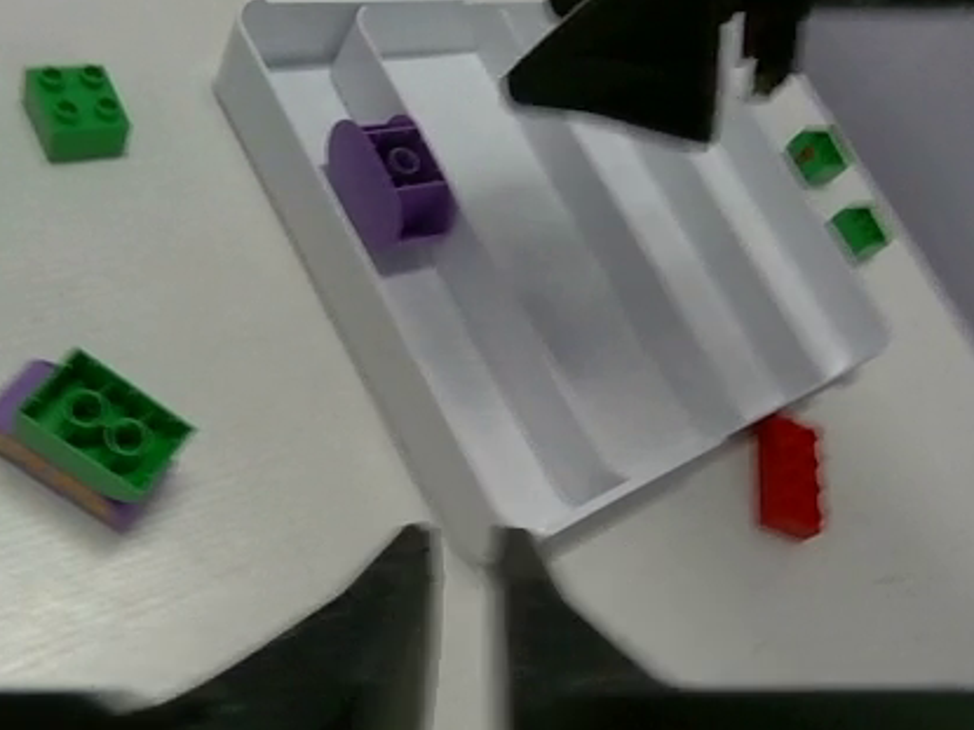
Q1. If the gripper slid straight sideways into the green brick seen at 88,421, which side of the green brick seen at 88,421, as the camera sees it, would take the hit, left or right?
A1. right

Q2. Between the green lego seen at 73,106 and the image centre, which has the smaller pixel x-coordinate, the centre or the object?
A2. the object

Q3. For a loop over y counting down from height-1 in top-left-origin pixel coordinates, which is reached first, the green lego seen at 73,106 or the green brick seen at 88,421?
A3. the green brick

